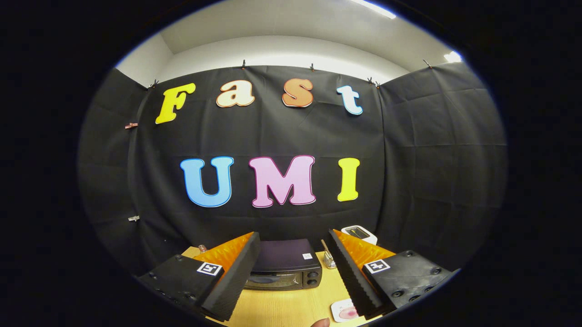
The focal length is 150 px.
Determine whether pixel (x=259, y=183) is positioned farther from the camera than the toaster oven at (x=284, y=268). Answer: yes
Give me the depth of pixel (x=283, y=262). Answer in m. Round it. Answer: I'd estimate 0.44 m.
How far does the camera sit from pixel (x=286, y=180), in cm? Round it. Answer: It's 76 cm away.
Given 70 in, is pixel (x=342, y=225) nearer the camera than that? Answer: yes
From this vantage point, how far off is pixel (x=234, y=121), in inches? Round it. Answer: 28 in.
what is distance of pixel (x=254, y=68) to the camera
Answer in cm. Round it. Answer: It's 72 cm away.
